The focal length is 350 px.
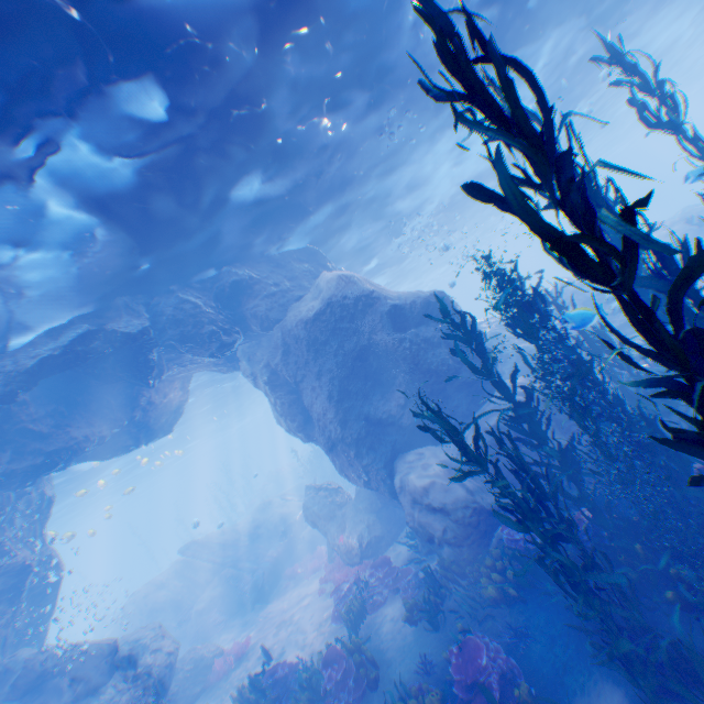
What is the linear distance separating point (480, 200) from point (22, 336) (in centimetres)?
1258

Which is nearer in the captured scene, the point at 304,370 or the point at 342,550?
the point at 304,370

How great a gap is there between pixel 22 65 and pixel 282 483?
42.8m

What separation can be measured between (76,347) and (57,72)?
23.0ft

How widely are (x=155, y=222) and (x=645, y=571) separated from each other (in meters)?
13.1

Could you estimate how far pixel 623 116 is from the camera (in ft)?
116

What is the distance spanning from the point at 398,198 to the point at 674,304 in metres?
17.3

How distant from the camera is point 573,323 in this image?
634cm

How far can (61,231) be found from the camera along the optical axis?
7.79 meters

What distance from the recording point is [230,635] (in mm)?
18203

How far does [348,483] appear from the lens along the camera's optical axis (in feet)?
99.4

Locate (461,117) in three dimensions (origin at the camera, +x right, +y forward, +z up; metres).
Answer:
(0.72, 2.33, 1.55)

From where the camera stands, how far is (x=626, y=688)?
17.8ft

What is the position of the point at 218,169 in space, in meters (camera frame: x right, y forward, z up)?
(-3.43, 9.03, 4.67)

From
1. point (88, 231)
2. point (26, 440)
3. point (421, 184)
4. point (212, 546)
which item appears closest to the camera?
point (88, 231)

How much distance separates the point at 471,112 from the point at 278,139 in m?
8.25

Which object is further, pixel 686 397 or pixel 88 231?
pixel 88 231

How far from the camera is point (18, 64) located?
16.5 ft

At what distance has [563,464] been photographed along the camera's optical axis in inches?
269

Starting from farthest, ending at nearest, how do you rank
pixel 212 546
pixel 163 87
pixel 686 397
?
pixel 212 546 > pixel 163 87 > pixel 686 397

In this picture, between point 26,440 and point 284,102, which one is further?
point 26,440

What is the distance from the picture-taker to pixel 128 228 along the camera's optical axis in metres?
8.88

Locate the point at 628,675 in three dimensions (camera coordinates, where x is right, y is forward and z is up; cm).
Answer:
(395, 502, -462)
